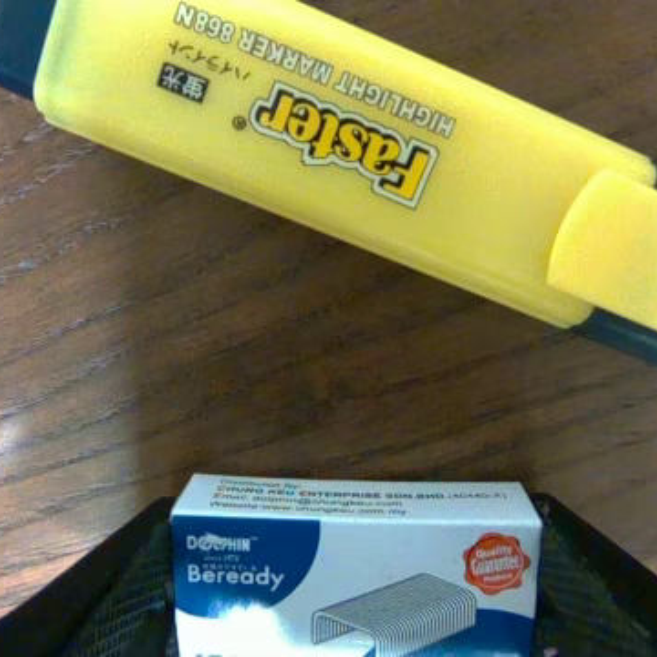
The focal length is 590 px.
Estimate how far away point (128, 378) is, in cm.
9.3
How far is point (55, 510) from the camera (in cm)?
9.8
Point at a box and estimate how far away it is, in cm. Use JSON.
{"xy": [351, 568], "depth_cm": 8.1}
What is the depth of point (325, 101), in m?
0.071
